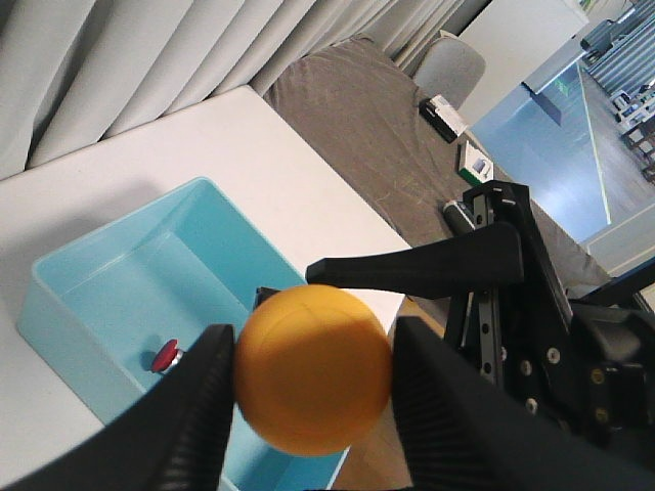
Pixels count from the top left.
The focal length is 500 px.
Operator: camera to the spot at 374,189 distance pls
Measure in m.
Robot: 1.057 metres
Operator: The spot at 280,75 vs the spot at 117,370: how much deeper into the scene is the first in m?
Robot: 0.589 metres
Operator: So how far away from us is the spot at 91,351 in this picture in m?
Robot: 0.416 metres
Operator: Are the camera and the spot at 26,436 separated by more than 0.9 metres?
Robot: no
